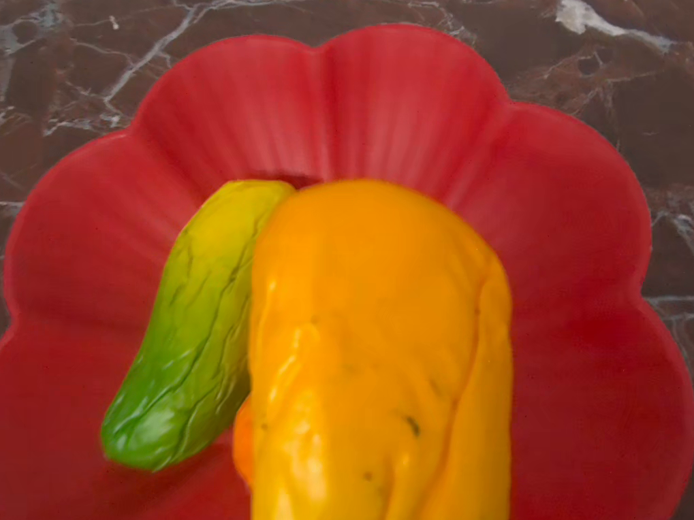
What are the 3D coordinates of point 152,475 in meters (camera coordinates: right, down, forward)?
(-0.077, 0.081, 0.180)

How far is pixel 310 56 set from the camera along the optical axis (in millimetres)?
214

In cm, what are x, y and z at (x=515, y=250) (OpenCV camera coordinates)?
(7.5, -0.3, 20.4)

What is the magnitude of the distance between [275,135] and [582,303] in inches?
6.06

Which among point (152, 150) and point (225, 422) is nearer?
point (225, 422)

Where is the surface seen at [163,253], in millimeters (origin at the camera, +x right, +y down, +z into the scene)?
(-85, -2, 219)

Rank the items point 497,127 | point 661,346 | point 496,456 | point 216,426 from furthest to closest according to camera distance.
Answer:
1. point 497,127
2. point 216,426
3. point 661,346
4. point 496,456

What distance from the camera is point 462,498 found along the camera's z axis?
0.060 m

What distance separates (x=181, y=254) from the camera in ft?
0.611

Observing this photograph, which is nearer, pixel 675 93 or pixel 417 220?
pixel 417 220

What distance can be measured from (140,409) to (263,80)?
0.467 ft

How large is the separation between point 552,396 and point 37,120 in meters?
0.311

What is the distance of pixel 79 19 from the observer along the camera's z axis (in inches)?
12.27

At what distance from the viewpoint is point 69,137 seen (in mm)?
276

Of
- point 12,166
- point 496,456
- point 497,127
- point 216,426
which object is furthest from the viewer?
point 12,166

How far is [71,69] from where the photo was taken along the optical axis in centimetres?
29.6

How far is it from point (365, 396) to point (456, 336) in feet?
0.052

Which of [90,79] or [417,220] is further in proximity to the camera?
[90,79]

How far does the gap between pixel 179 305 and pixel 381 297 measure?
131 mm

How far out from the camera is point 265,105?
0.222 meters

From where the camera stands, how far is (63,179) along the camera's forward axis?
200 mm

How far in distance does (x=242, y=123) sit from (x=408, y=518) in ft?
0.646

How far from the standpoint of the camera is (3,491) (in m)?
0.155
